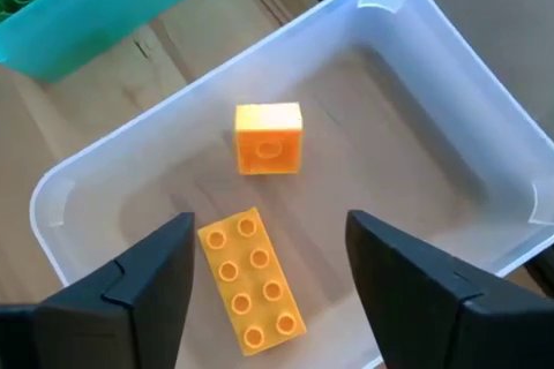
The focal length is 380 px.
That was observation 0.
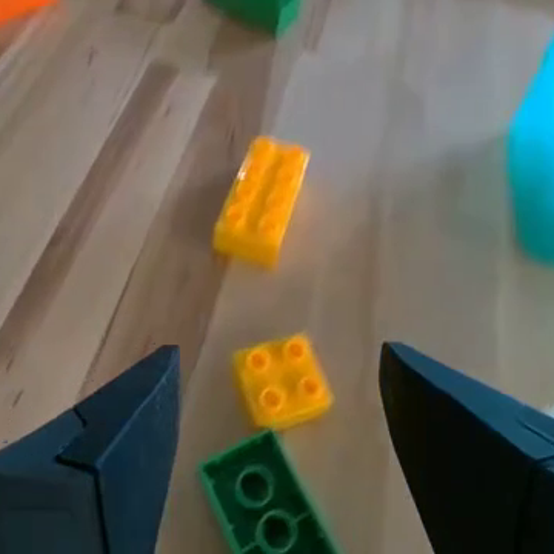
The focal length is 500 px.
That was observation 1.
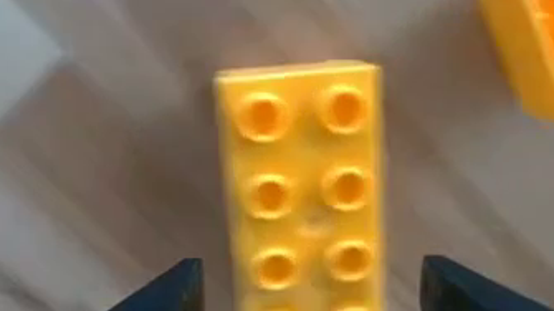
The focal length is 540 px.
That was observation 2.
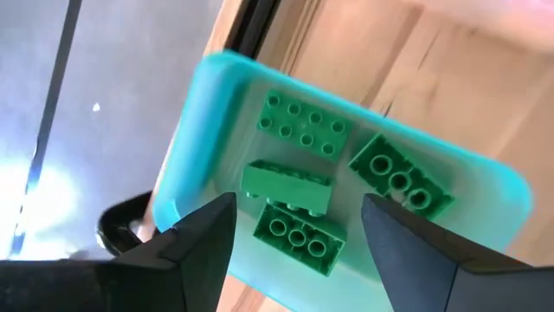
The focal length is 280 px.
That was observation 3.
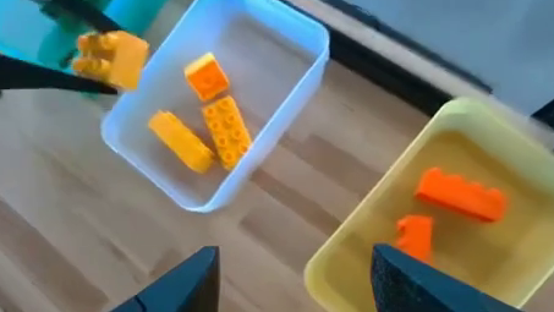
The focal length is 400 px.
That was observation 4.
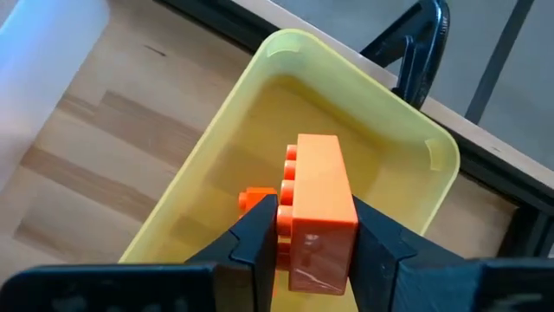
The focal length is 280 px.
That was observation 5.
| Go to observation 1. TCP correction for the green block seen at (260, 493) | 0.3 centimetres to the left; 7.8 centimetres down |
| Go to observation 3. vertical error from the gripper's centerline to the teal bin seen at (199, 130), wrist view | 0.7 centimetres up |
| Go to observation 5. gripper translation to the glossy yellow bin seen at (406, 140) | 7.1 centimetres to the right; 0.2 centimetres up; 8.0 centimetres forward |
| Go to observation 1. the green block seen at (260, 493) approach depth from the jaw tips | 4.4 centimetres |
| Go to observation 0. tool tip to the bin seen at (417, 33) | 14.8 centimetres |
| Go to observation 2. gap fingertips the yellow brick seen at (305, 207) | 1.5 centimetres |
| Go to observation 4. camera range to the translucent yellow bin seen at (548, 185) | 30.6 centimetres |
